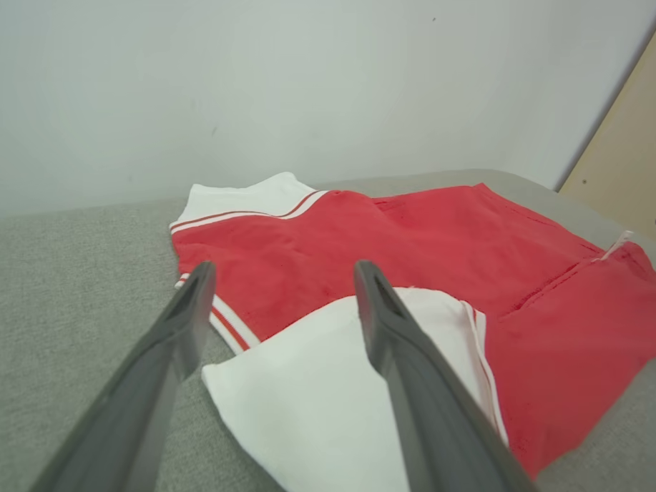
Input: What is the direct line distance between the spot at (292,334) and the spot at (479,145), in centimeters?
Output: Estimated: 82.5 centimeters.
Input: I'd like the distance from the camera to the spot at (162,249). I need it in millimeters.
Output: It's roughly 225 millimeters from the lens.
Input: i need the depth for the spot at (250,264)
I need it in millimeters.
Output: Looks like 222 millimeters.
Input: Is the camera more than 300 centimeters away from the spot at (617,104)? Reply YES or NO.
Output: NO
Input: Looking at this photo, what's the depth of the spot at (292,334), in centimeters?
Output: Depth: 17.9 centimeters.
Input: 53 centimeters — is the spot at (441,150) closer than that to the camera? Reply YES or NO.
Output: NO
